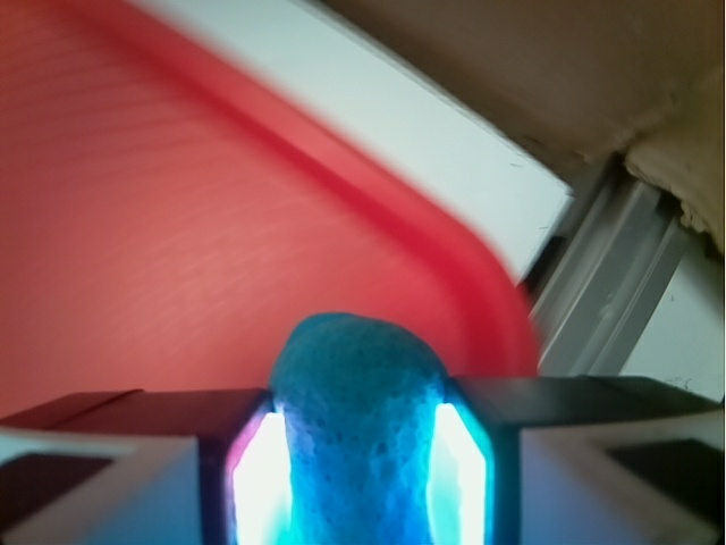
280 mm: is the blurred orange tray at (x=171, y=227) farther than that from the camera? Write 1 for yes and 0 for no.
0
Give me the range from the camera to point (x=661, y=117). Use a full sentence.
The z-distance from the camera to point (x=661, y=117) is 110 mm.
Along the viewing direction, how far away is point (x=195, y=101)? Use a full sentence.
The depth of point (x=195, y=101) is 126 mm.
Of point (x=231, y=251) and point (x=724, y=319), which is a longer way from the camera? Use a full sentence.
Between point (x=231, y=251) and point (x=724, y=319), the greater distance from the camera belongs to point (x=724, y=319).
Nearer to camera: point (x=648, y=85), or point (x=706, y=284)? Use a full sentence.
In the depth comparison of point (x=648, y=85) and point (x=706, y=284), the closer one is point (x=648, y=85).
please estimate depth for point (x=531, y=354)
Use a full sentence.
The camera is separated from point (x=531, y=354) by 124 mm.
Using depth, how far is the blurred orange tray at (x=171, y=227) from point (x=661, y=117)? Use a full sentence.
Going straight from the blurred orange tray at (x=171, y=227) to point (x=661, y=117) covers 165 mm.
